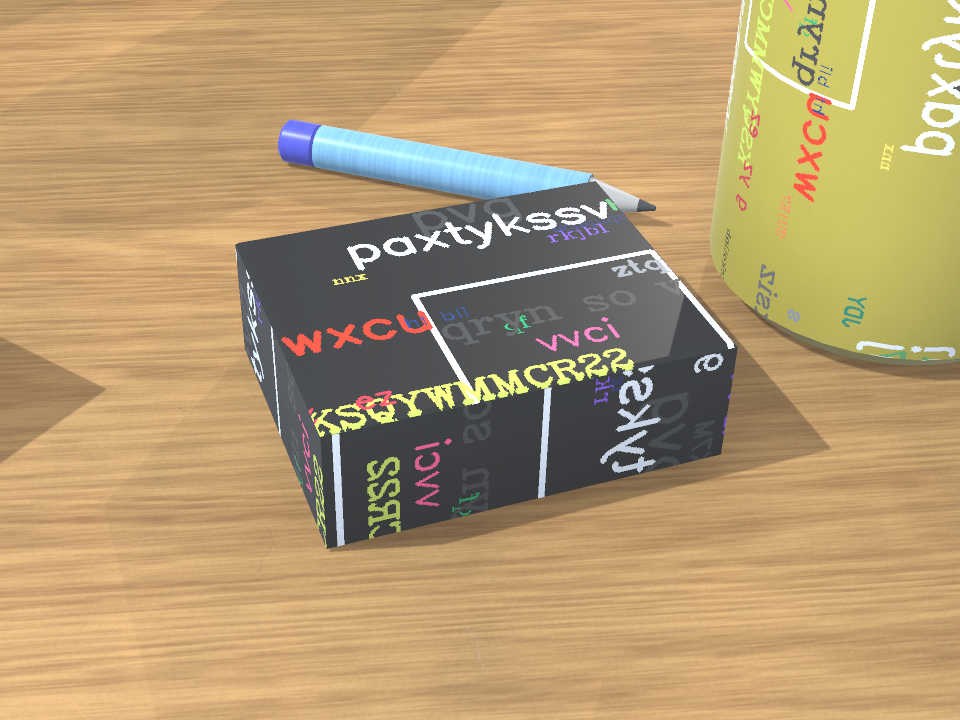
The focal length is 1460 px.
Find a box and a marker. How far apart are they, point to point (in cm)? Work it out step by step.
Box: pixel (478, 358), depth ≈ 28.3 cm
Marker: pixel (430, 165), depth ≈ 38.4 cm
Difference in the image plane ≈ 5.2 cm
Depth difference = 38.4 − 28.3 = 10.1 cm
Straight-line distance = √(difference in the image plane² + depth difference²) = √(5.2² + 10.1²) = 11.4 cm
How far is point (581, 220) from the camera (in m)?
0.324
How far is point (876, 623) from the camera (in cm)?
26.9
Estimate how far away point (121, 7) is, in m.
0.482
